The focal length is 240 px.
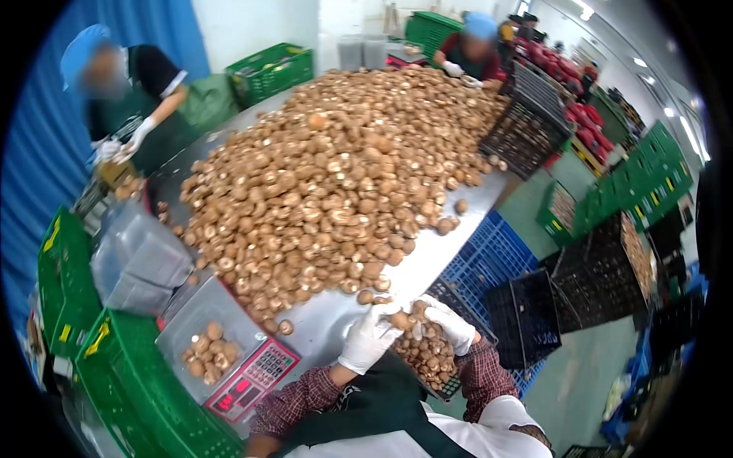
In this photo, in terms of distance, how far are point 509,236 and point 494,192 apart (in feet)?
3.008

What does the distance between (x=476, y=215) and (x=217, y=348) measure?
2.829 feet

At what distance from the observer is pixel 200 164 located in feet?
2.328

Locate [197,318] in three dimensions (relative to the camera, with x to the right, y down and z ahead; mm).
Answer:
(-381, 235, 430)

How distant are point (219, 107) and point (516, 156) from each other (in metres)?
1.736

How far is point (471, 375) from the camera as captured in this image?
13.06 inches

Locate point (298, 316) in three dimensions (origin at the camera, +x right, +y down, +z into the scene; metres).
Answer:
(-0.154, 0.256, 0.573)

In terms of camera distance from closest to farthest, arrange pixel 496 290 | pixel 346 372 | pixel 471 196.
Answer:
pixel 346 372
pixel 471 196
pixel 496 290

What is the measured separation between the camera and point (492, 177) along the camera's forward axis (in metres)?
0.886

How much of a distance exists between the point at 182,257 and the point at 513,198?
7.991 feet

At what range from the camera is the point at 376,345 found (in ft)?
1.136

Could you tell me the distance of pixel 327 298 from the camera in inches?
23.71

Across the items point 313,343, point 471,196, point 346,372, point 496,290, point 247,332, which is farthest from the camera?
point 496,290

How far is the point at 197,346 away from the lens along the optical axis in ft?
1.216

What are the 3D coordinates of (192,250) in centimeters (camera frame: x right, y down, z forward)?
(-51.6, 9.4, 60.3)

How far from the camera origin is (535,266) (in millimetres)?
1406

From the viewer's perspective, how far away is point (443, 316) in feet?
1.157

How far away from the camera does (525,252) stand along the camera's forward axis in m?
1.454

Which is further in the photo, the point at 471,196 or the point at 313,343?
the point at 471,196

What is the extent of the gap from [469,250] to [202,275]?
1454 millimetres

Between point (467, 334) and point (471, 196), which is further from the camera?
point (471, 196)

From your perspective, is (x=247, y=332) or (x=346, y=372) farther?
(x=247, y=332)

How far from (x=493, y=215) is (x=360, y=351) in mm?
1568
